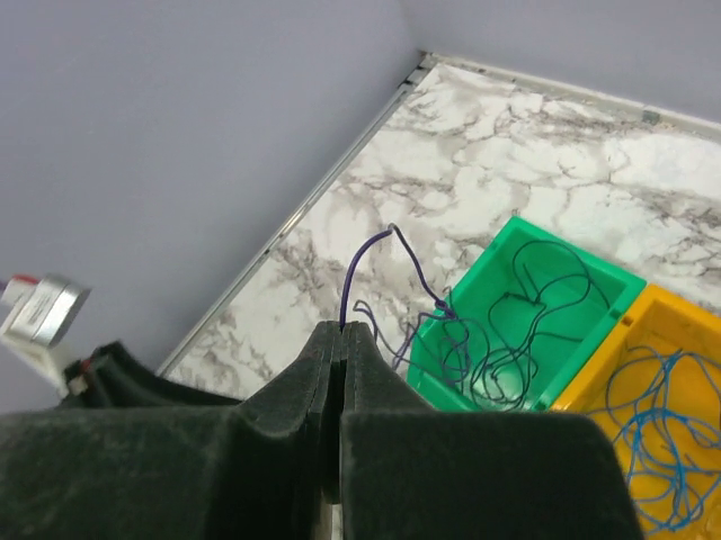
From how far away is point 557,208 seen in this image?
0.464 meters

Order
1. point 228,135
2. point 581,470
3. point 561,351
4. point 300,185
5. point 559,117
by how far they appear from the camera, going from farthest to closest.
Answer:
point 300,185 → point 228,135 → point 559,117 → point 561,351 → point 581,470

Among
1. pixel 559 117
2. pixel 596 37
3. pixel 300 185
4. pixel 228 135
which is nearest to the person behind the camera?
pixel 596 37

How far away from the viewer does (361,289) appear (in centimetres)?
52.9

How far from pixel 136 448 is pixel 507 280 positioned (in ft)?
1.392

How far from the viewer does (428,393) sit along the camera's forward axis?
15.80 inches

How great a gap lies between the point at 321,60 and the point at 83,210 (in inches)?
13.82

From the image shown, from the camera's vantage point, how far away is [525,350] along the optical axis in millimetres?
412

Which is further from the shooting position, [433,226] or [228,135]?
[228,135]

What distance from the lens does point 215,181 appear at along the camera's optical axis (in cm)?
58.1

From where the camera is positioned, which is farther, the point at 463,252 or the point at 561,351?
the point at 463,252

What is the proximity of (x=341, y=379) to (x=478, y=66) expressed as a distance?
2.026 ft

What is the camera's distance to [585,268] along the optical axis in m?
0.353

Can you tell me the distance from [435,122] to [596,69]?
0.196 m

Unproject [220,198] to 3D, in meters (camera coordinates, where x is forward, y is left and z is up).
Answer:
(0.596, 0.194, 0.100)

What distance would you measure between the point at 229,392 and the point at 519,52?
558 mm

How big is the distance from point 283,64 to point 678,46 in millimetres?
426

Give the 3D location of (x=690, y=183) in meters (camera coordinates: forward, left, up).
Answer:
(0.417, -0.311, 0.084)

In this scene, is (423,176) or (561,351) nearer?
(561,351)

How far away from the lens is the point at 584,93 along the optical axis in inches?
20.14

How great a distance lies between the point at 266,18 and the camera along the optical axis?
1.702 ft

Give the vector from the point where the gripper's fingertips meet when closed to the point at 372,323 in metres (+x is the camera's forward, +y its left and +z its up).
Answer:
(0.355, -0.016, -0.038)

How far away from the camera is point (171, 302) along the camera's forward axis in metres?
0.628

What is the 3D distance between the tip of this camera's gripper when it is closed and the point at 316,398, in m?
0.068

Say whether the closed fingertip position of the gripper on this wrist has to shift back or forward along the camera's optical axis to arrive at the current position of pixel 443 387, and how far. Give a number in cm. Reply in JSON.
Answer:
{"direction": "forward", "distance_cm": 24.3}

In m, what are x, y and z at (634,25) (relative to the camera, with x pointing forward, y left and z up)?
(0.412, -0.256, 0.233)

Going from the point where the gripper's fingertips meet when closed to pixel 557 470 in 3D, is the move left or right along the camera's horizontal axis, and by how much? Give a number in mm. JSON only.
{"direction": "right", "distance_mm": 20}
